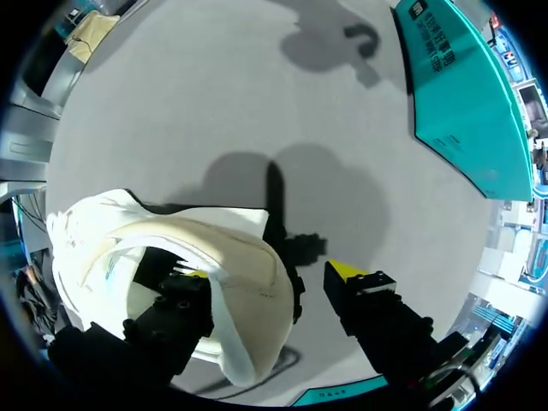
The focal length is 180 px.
What's the camera depth reading for the spot at (381,92)? Answer in a sentence.
=> That's 6.4 in.
The spot at (232,194): less than 15 in from camera?
=> yes
the depth at the spot at (234,60)? Answer in a sentence.
=> That's 5.9 in.
Please give distance of the spot at (361,149) from the spot at (173,247). Tell me briefly.
=> Somewhere around 6.8 in.
